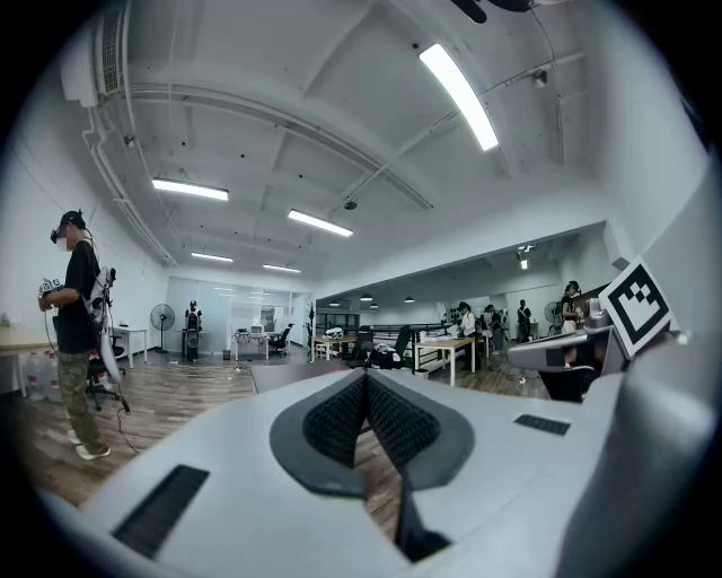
Q1. Relative to the camera, is the surface at column 304, row 231 nearer than the surface at column 274, row 280? True or false?
A1. True

Q2. How far into the scene is the surface at column 351, row 245, counting from the camera? Answer in a sentence.
A2. The camera is separated from the surface at column 351, row 245 by 4.96 m.

Q3. How far is the surface at column 211, row 245 to the surface at column 226, row 171? Answer in a sentence.
A3. The surface at column 211, row 245 and the surface at column 226, row 171 are 3.31 m apart.

Q4. So how far away from us is the surface at column 211, row 245 in this picture? Answer in a sentence.
A4. Measured from the camera, the surface at column 211, row 245 is 4.30 m away.

Q5. Let me check the distance from the surface at column 274, row 280 to the surface at column 263, row 145. Answer in a sentence.
A5. Measured in 3D, the distance from the surface at column 274, row 280 to the surface at column 263, row 145 is 4.55 m.

Q6. Camera-to-surface at column 486, row 385 range? Answer in a sentence.
A6. The camera's distance to the surface at column 486, row 385 comes out to 2.21 m.

Q7. Need the farther of the surface at column 263, row 145 and the surface at column 226, row 171 from the camera. Answer in a sentence.
A7. From the camera's viewpoint, the farther of the surface at column 263, row 145 and the surface at column 226, row 171 is the surface at column 226, row 171.

Q8. Judging from the image, how far is the surface at column 351, row 245 from the surface at column 486, row 385? Answer in a sentence.
A8. distance from the surface at column 351, row 245 to the surface at column 486, row 385 is roughly 4.63 m

